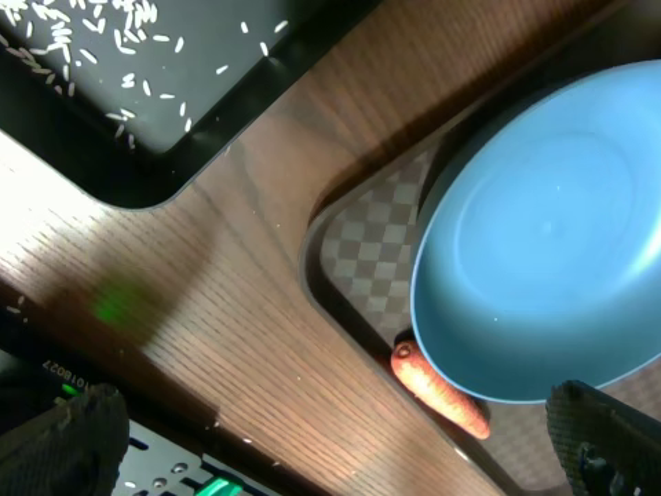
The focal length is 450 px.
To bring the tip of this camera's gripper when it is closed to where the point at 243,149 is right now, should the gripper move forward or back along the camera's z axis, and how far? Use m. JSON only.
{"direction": "forward", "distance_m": 0.123}

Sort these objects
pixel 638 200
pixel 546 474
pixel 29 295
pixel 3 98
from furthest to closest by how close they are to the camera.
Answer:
pixel 546 474
pixel 638 200
pixel 29 295
pixel 3 98

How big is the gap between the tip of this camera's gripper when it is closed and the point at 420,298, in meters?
0.147

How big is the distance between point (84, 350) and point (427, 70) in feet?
0.800

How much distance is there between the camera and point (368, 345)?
0.289 m

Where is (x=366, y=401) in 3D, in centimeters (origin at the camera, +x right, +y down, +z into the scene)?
(2.7, 11.3, 32.7)

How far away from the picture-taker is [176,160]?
206mm

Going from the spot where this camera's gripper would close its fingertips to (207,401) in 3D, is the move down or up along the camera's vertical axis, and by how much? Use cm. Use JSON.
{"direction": "down", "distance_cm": 6.9}

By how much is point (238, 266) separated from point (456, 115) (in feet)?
0.464

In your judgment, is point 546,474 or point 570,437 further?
point 546,474

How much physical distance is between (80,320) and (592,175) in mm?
301

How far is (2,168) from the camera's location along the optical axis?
0.202m

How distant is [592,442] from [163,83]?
19.7cm

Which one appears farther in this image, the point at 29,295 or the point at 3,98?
the point at 29,295

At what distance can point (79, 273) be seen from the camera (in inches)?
9.27

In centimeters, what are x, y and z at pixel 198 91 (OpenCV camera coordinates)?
(-5.8, -6.9, 19.8)

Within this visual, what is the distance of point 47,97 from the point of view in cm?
18.6

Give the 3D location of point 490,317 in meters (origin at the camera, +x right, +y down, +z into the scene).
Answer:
(0.103, 0.045, 0.287)

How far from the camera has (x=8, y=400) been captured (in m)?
0.235

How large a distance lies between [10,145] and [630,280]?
35.0 cm

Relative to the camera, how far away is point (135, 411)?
0.270 m

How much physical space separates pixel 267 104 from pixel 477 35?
0.106 meters

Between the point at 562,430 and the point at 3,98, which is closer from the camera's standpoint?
the point at 562,430

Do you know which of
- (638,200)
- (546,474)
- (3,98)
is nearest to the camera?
(3,98)

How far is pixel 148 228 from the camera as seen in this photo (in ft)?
0.753

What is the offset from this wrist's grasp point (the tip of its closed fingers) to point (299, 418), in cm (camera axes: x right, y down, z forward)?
(-2.2, 8.9, 22.8)

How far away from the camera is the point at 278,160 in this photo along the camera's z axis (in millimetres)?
224
